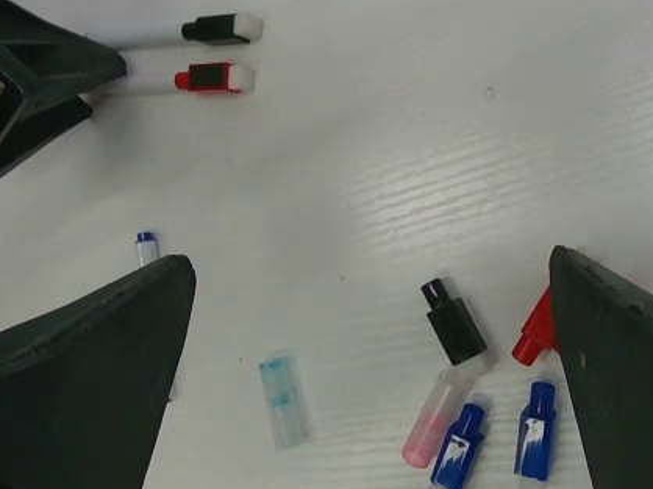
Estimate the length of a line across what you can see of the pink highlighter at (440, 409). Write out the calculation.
Physical size ≈ 4.2 cm
Edge pixels: (412, 464), (459, 374)
Size in the image = √((459 − 412)² + (464 − 374)²) = 102 px
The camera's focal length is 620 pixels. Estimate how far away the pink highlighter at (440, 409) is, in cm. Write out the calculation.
Distance from the camera = focal length × physical size / size in the image = 620 × 4.2 / 102 = 25.5 cm
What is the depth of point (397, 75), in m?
0.26
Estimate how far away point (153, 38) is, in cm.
30.9
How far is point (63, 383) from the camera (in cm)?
9.0
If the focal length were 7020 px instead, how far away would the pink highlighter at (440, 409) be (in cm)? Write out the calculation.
Distance from the camera = focal length × physical size / size in the image = 7020 × 4.2 / 102 = 289.1 cm
